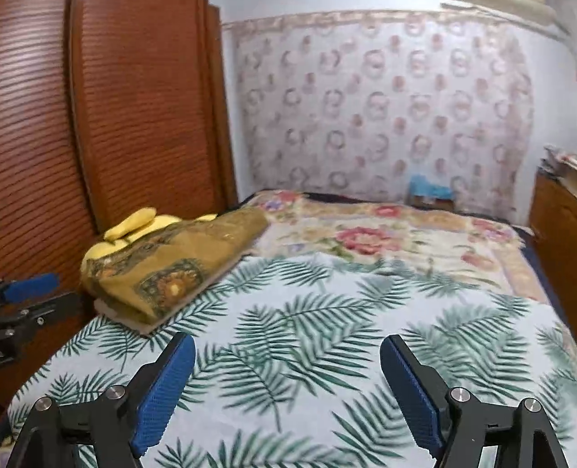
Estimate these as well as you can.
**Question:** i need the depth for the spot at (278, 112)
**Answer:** ~81.3 inches

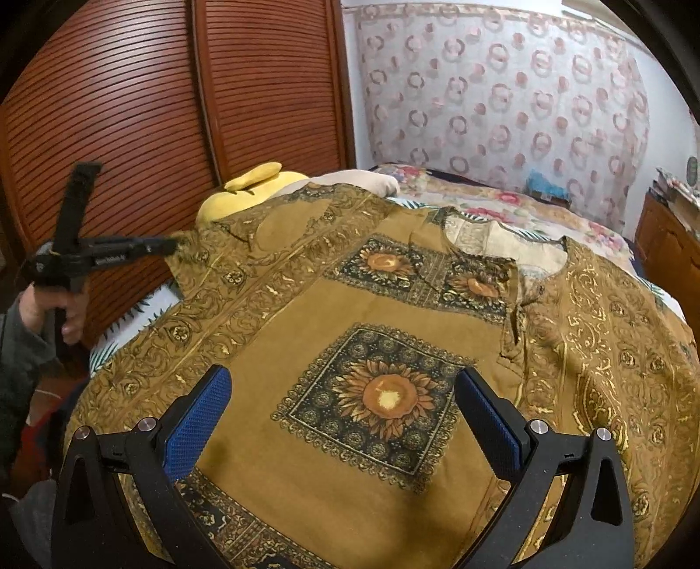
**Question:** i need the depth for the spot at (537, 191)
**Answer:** ~54.3 inches

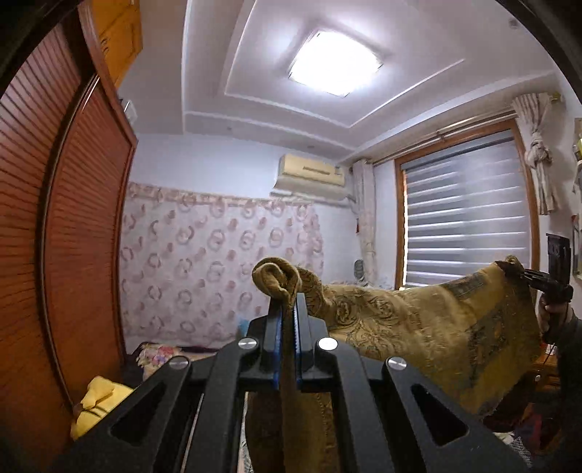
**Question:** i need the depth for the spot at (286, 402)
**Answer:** ~3.5 inches

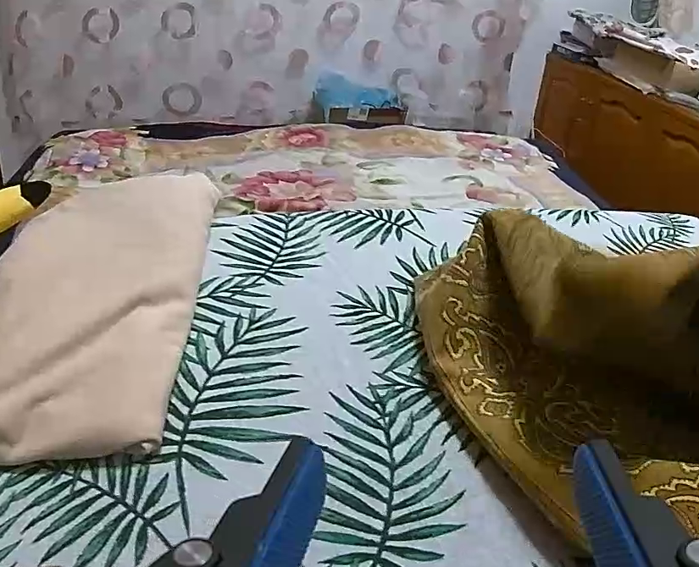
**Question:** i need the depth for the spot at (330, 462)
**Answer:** ~8.9 inches

